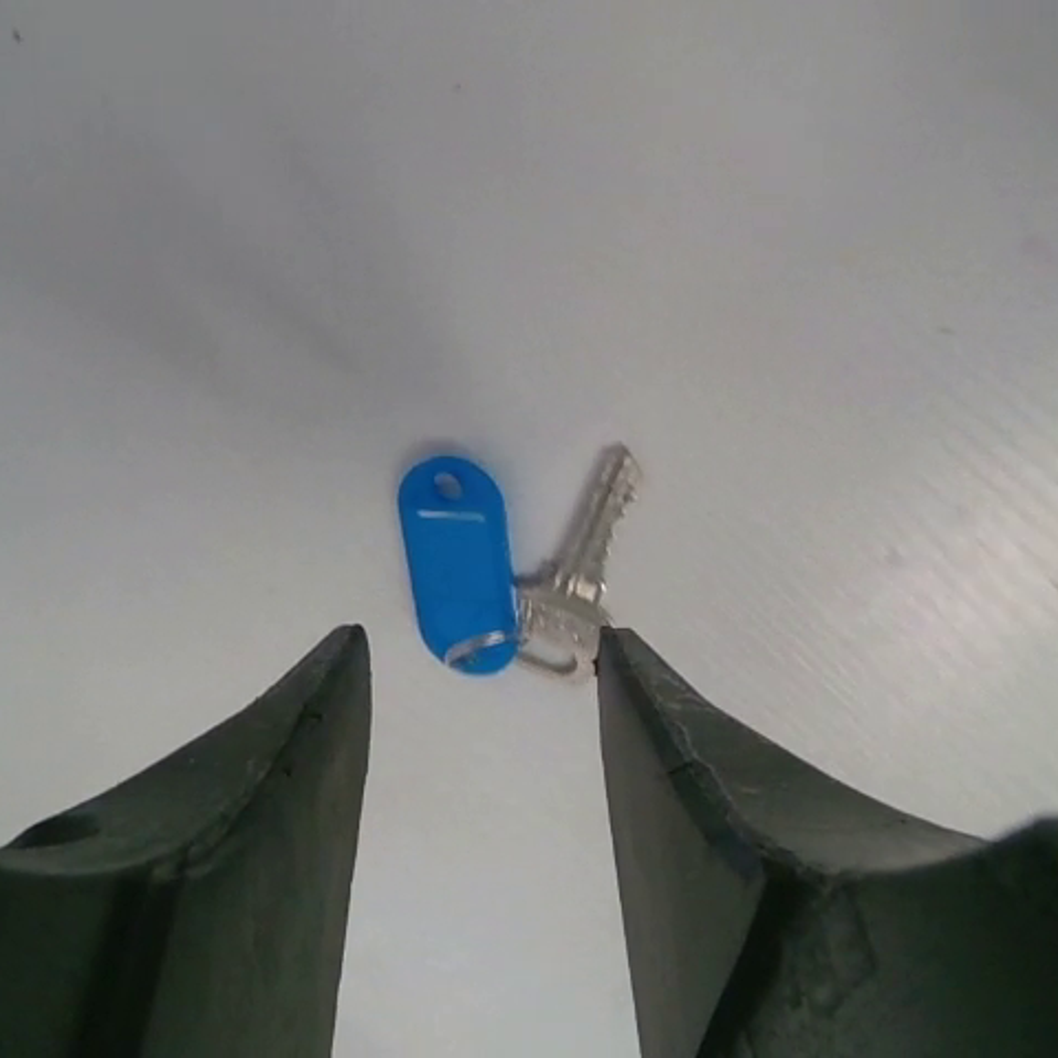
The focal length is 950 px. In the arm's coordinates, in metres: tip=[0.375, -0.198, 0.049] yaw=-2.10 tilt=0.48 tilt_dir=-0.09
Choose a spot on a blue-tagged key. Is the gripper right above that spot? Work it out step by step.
Blue-tagged key: pixel (450, 508)
Going straight down, the gripper lands at: (529, 533)
Error right in the picture ≈ -0.015 m
Error up in the picture ≈ 0.005 m
Picture right, in the arm's axes = (cos(yaw), sin(yaw)) = (cos(-2.10), sin(-2.10)) = (-0.505, -0.863)
Picture up, in the arm's axes = (-sin(yaw), cos(yaw)) = (0.863, -0.505)
Move = error right × picture right + error up × picture up = -0.015 × (-0.505, -0.863) + 0.005 × (0.863, -0.505) = (0.012, 0.010) m
New position = tip + move = (0.375, -0.198) + (0.012, 0.010) = (0.387, -0.188) m
Length of the move = √(0.012² + 0.010²) = 0.016 m
Lined up (within 0.02 m)? 0.016 < 0.02, so yes
